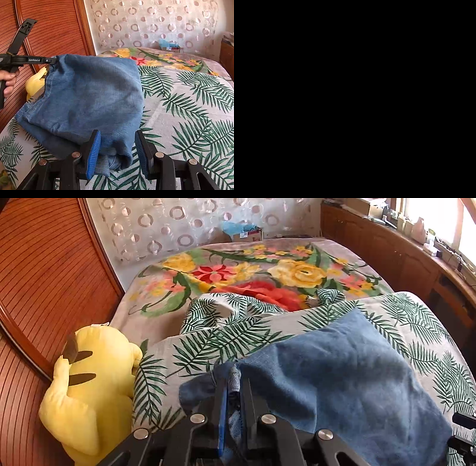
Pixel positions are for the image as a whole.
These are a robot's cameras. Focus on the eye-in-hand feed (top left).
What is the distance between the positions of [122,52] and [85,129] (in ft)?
3.88

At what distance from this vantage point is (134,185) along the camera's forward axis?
0.12m

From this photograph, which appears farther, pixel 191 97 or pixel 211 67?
pixel 211 67

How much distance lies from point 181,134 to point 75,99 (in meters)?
0.23

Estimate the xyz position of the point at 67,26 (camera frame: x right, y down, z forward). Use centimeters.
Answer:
(-47.7, -67.8, 93.0)

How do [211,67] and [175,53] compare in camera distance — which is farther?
[175,53]

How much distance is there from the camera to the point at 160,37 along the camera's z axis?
5.476ft

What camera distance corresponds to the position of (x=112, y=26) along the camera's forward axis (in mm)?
1845

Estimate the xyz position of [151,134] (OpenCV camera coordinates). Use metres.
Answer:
(0.060, 0.066, 0.186)

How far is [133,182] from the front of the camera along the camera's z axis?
0.12 metres

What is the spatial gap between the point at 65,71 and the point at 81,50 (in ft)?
3.37

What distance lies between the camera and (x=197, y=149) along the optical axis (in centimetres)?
14.1

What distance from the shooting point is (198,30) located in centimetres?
127.6

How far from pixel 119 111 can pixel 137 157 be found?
0.09 meters

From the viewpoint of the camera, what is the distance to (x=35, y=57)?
0.20 metres

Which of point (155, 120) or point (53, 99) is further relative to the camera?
point (53, 99)

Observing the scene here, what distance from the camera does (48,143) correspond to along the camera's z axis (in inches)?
7.01
